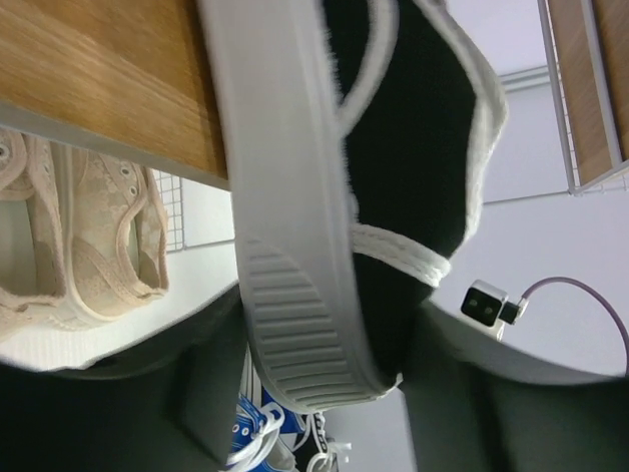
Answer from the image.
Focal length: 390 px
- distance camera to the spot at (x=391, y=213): 10.4 centimeters
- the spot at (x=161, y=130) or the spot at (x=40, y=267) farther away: the spot at (x=40, y=267)
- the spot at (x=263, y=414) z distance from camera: 49.9 centimeters
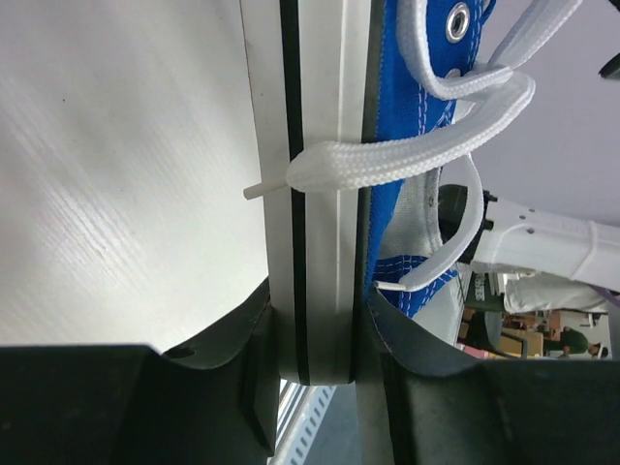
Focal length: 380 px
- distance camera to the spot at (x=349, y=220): 9.0 centimeters
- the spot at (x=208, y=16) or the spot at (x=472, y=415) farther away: the spot at (x=208, y=16)
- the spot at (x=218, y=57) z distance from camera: 29.5 centimeters
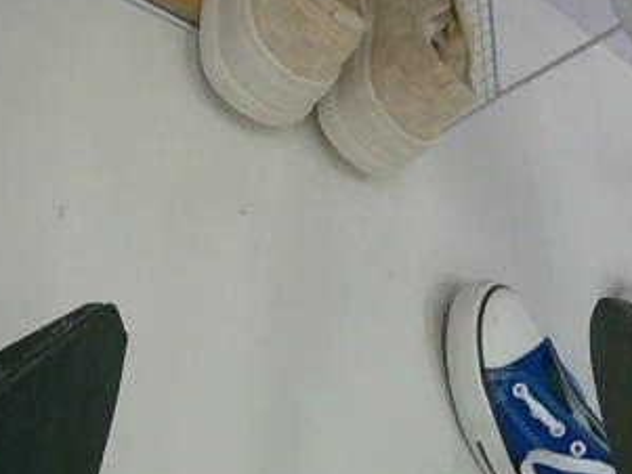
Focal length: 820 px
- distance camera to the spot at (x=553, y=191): 71.9 centimeters
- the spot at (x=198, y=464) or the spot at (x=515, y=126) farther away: the spot at (x=515, y=126)
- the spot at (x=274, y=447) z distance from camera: 43.7 centimeters
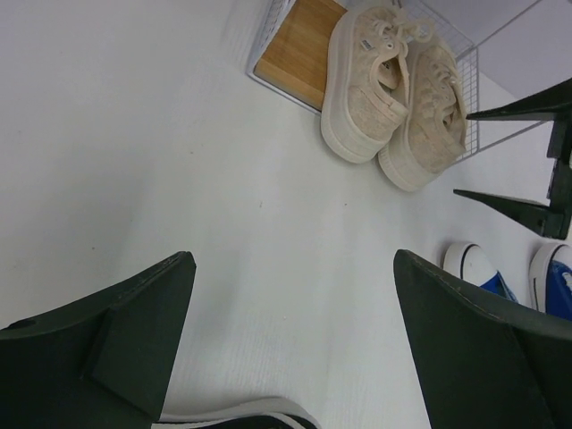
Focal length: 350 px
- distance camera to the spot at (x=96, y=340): 7.7 centimeters
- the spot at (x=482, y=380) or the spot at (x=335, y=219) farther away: the spot at (x=335, y=219)
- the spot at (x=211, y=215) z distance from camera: 33.4 centimeters
